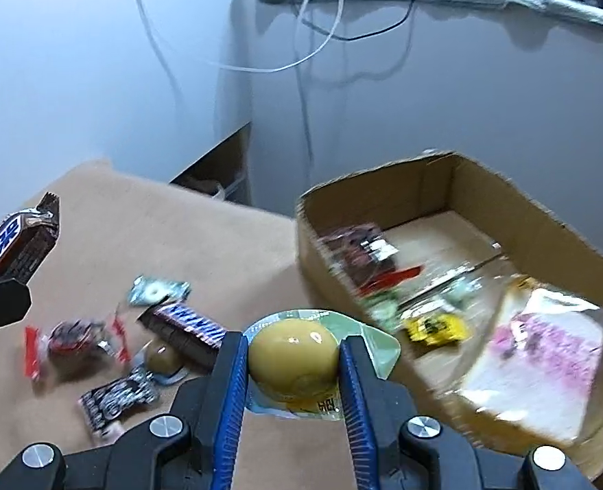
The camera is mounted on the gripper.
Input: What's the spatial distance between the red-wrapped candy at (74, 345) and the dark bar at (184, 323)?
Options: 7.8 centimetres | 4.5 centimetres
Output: 7.8 centimetres
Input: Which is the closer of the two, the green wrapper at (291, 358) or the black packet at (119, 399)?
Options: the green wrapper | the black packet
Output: the green wrapper
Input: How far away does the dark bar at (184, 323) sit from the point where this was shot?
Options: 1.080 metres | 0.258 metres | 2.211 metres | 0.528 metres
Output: 0.258 metres
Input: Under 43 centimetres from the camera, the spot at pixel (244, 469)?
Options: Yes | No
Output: Yes
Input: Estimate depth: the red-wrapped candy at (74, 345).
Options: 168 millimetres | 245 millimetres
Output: 245 millimetres
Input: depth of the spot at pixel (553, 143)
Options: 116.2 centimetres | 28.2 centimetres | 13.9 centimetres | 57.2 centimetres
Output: 57.2 centimetres
